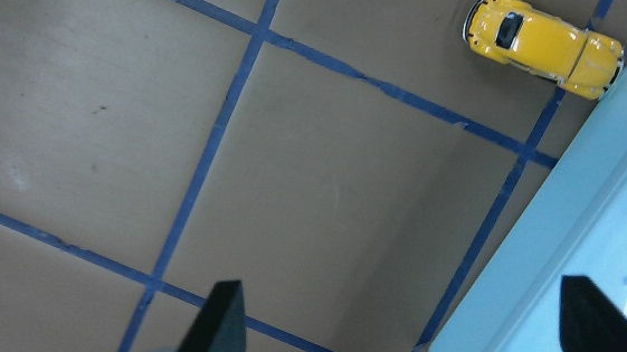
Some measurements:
Aligning with the car. Lateral correction? Vertical correction (mm)? No need to be exact. Positive means right and down.
Answer: 93, -85
In the approach direction, what's the distance between the fingertips and the pale blue bin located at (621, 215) (mm)? No need to be exact.
Answer: 266
Compared with the jaws, is the pale blue bin on the left or the right?
Answer: right
